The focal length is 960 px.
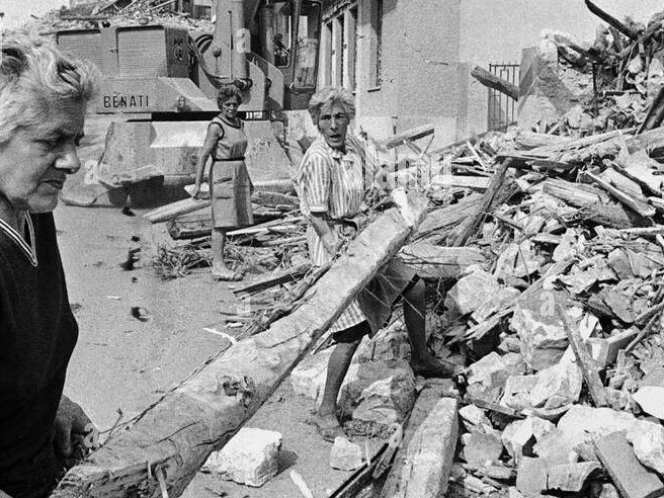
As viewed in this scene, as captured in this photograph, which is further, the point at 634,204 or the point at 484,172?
the point at 484,172

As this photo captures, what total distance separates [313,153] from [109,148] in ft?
31.5

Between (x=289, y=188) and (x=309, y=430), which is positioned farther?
(x=289, y=188)

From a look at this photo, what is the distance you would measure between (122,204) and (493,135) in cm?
612

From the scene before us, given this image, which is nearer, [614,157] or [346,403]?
[346,403]

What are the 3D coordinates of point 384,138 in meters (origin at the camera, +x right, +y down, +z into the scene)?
(1.03, -2.18, 18.85)

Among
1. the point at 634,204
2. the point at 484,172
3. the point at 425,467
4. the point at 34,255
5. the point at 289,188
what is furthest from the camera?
the point at 289,188

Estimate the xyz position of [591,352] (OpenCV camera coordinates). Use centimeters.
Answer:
(158, 63, 580)

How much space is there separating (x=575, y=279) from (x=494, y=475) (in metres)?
1.85

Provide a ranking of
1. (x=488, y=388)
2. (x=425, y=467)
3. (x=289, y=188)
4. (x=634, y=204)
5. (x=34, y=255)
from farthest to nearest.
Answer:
(x=289, y=188) → (x=634, y=204) → (x=488, y=388) → (x=425, y=467) → (x=34, y=255)

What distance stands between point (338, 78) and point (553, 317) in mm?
21599

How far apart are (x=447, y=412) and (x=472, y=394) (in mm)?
598

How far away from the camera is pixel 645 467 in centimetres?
478

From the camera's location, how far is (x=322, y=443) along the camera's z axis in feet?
19.1

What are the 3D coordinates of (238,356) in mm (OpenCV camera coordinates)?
(-371, 430, 3904)

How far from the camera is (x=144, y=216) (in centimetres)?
1441

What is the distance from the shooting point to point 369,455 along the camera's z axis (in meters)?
5.56

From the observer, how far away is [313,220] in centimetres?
648

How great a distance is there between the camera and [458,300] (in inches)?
274

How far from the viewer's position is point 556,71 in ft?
51.0

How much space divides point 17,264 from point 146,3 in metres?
37.4

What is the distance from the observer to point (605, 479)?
191 inches

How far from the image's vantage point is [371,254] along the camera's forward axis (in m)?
5.86
